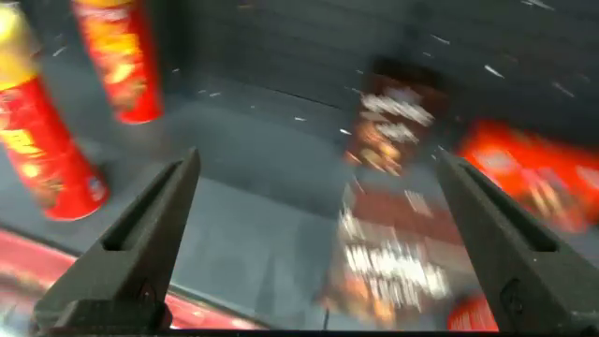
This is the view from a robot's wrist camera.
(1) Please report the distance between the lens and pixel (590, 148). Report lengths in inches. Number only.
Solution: 16.5
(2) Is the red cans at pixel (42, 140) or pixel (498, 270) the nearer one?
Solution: pixel (498, 270)
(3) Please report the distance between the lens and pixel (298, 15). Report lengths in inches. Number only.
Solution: 15.9
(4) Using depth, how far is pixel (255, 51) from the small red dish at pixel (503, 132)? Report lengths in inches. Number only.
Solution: Not found
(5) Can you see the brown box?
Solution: Yes
